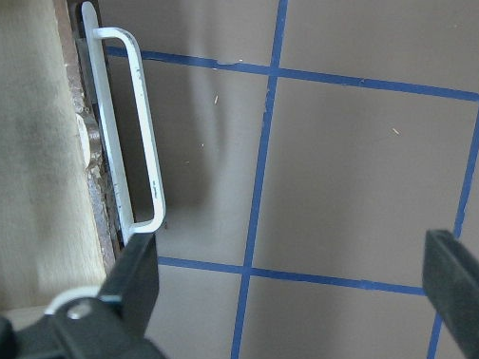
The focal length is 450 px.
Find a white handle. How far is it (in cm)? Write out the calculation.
Location: (94, 32)
Edges: (101, 123), (150, 114)
Size in the image = √((150 − 101)² + (123 − 114)²) = 50 px
Actual size ≈ 3.7 cm
Distance = focal length × actual size / size in the image = 450 × 3.7 / 50 = 33.3 cm
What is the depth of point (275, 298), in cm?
53.2
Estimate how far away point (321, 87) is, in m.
0.493
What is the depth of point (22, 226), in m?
0.392
